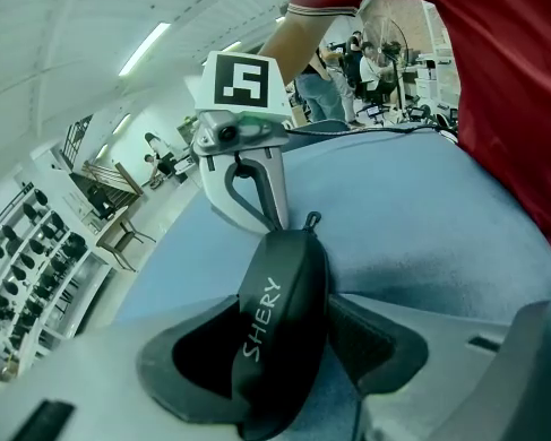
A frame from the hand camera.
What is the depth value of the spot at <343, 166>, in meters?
0.277

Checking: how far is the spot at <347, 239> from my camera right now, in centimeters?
17.5

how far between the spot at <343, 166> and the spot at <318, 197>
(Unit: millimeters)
87

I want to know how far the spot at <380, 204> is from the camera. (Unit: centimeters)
18.8

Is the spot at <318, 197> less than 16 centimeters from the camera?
No.

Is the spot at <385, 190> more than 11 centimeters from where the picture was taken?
Yes.

